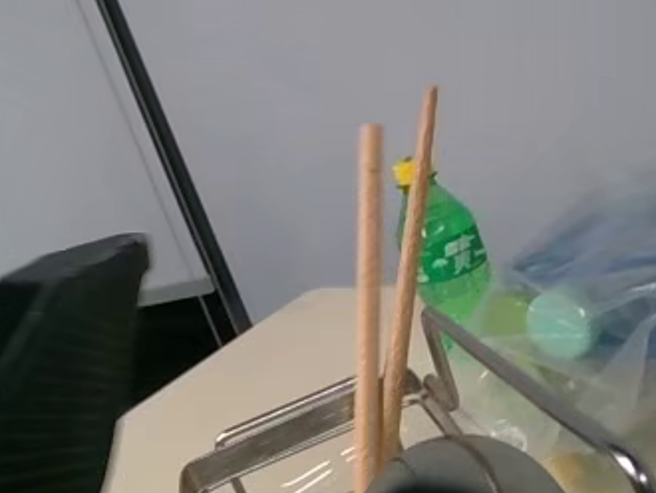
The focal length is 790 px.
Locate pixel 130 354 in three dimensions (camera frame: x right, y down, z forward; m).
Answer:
(-0.023, 0.013, 0.091)

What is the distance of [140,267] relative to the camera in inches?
3.73

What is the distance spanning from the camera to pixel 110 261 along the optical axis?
0.086 m

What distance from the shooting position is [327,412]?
0.266 metres

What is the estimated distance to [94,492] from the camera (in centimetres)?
7.8

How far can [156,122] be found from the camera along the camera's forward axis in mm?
1097

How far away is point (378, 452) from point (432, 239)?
1.095 ft

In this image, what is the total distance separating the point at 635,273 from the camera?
38.7 cm

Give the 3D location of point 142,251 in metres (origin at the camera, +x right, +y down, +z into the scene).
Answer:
(-0.023, 0.001, 0.096)

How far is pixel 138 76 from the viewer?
1073mm

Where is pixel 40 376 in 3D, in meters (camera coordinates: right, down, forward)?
(-0.025, 0.011, 0.068)

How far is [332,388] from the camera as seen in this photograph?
270 millimetres

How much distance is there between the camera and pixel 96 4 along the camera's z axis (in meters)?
1.042

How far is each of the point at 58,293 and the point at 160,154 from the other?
1.066 m
